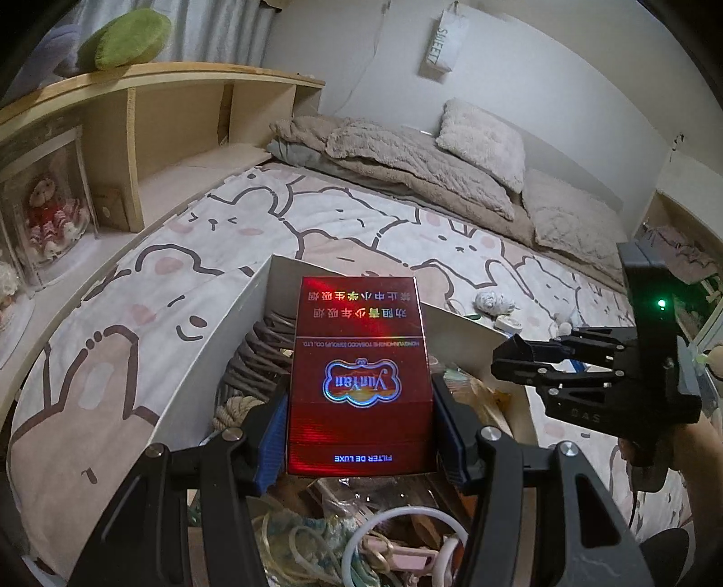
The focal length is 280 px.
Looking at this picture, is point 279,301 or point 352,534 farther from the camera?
point 279,301

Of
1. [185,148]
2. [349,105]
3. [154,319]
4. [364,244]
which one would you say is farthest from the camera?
[349,105]

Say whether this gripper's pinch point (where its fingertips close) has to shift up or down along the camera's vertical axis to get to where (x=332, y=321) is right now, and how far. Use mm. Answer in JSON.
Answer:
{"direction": "up", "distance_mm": 30}

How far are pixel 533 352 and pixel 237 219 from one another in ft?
1.712

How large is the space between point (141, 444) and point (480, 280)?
63.3 centimetres

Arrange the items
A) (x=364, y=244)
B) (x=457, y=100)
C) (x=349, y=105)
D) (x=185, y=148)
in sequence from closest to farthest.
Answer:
(x=364, y=244)
(x=185, y=148)
(x=457, y=100)
(x=349, y=105)

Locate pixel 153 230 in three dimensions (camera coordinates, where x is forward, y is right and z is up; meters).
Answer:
(0.363, -0.347, 0.135)

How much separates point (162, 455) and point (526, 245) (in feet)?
3.495

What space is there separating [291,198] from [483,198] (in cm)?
61.3

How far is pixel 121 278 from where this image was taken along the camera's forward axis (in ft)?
0.911

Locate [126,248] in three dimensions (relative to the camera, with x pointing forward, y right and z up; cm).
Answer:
(31.5, -36.5, 9.8)

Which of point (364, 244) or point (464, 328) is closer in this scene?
point (464, 328)

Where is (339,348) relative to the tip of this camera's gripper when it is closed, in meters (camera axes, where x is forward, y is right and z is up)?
(-0.020, -0.008, 0.020)

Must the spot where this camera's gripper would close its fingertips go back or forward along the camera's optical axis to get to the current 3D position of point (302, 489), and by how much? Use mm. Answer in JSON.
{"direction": "forward", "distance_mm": 39}

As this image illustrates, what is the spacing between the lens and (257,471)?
0.066 m

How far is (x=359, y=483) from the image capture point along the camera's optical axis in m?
0.155

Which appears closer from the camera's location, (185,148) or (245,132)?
(185,148)

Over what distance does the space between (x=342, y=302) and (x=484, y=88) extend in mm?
1313

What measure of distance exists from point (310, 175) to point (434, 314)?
65.6cm

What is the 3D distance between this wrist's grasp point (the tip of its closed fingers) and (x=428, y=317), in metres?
0.156

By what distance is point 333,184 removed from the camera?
2.365ft

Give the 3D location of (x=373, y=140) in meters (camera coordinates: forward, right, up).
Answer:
(0.736, 0.044, 0.519)

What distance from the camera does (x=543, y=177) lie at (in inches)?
36.00

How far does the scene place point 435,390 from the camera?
104 millimetres

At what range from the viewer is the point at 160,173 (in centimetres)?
53.3

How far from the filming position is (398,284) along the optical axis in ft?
0.416

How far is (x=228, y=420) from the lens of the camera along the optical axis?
0.551ft
